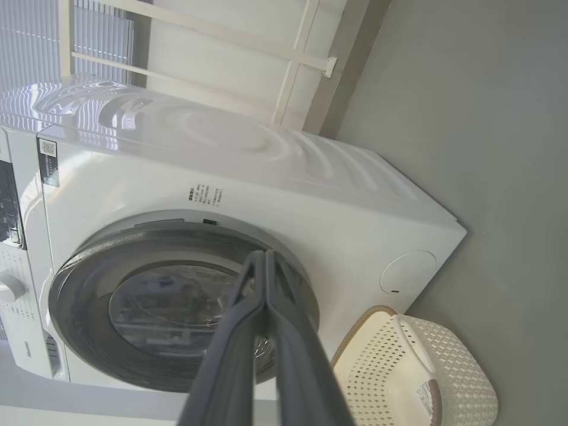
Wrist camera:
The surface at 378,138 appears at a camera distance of 33in.
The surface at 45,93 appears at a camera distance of 16in.
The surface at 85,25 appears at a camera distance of 34in.
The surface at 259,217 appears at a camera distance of 16in.
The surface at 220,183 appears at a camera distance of 15in.
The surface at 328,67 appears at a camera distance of 41in.
